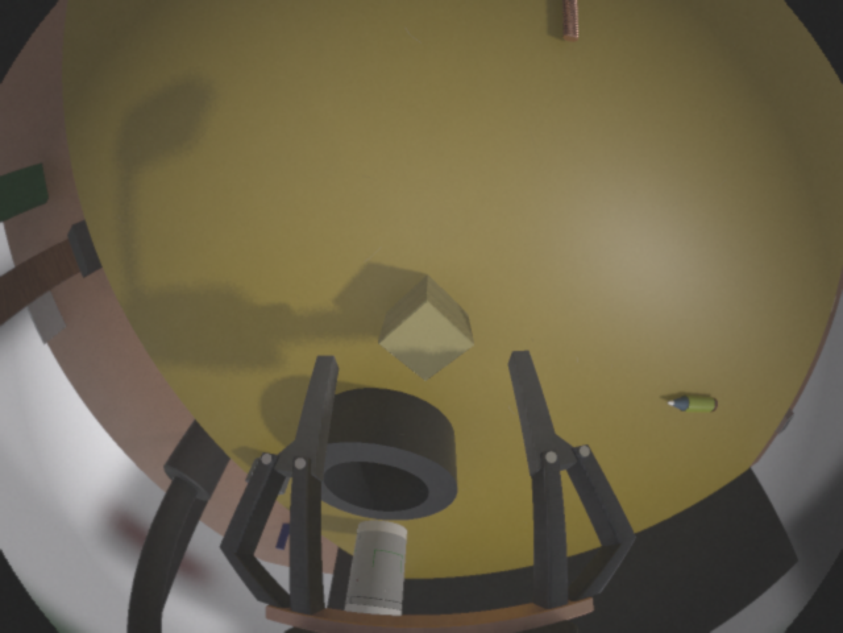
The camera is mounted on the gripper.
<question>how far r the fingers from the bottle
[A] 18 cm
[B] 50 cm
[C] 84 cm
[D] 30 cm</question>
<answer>[D]</answer>
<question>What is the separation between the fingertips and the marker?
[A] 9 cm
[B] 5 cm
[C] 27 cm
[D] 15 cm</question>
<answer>[C]</answer>
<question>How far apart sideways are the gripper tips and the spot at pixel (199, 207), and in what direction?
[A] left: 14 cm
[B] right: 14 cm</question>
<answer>[A]</answer>
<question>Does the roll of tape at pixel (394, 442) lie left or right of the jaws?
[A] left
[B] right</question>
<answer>[A]</answer>
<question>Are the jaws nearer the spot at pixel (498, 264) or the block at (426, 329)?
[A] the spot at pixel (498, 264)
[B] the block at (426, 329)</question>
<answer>[B]</answer>
